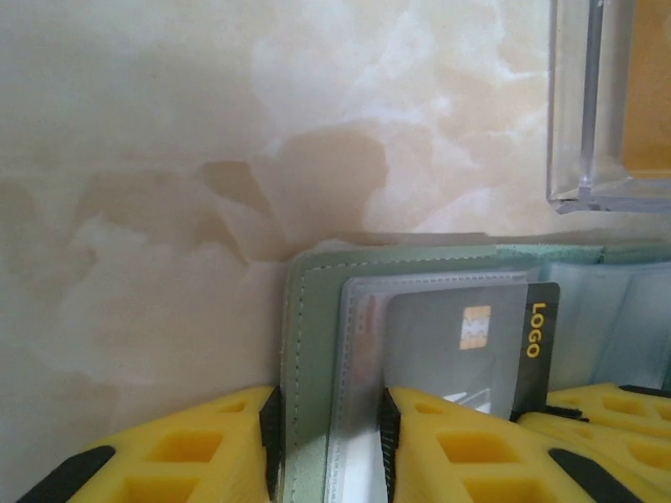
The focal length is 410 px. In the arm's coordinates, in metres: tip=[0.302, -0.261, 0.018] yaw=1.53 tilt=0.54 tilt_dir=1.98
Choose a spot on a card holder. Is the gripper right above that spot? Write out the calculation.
Card holder: at (315, 313)
Spot straight below the gripper: (332, 405)
Gap right in the picture ≈ -0.004 m
Gap up in the picture ≈ 0.024 m
Picture right, in the arm's axes = (cos(yaw), sin(yaw)) = (cos(1.53), sin(1.53)) = (0.041, 0.999)
Picture up, in the arm's axes = (-sin(yaw), cos(yaw)) = (-0.999, 0.041)
Move = gap right × picture right + gap up × picture up = -0.004 × (0.041, 0.999) + 0.024 × (-0.999, 0.041) = (-0.024, -0.003) m
Target = tip + move = (0.302, -0.261) + (-0.024, -0.003) = (0.278, -0.264) m
Length of the move = √((-0.024)² + (-0.003)²) = 0.024 m
Lined up (within 0.02 m)? 0.024 ≥ 0.02, so no
